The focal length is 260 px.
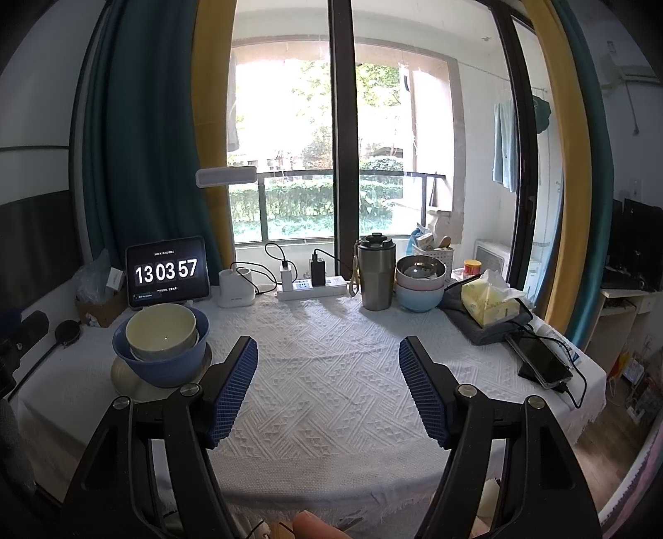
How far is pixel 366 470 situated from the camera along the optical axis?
0.733 ft

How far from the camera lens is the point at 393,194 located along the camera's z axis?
228.4cm

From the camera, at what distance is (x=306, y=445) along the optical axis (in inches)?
10.32

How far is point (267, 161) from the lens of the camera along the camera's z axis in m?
1.97

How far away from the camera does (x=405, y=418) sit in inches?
11.55

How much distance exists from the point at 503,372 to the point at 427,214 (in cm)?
226.4

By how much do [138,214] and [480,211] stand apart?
8.872 ft

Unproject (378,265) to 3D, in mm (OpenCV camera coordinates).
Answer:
(110, -13, 551)

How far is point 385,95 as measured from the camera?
1.89 metres

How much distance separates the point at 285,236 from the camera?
226.0 centimetres

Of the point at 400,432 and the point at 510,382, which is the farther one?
the point at 510,382

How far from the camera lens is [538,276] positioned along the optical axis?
1005 millimetres

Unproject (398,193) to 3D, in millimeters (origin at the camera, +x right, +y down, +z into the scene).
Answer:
(671, -736, 2283)

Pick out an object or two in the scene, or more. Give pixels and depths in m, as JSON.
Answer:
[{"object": "tissue pack", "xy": [489, 300], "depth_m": 0.434}, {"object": "beige plate", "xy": [126, 381], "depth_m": 0.290}, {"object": "steel tumbler", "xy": [376, 273], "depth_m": 0.559}, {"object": "power strip", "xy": [311, 290], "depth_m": 0.665}, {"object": "tablet clock", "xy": [167, 272], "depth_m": 0.601}]

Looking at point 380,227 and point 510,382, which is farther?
point 380,227

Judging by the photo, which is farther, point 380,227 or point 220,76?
point 380,227

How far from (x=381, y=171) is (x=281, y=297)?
1919mm

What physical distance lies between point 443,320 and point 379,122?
2.08 meters
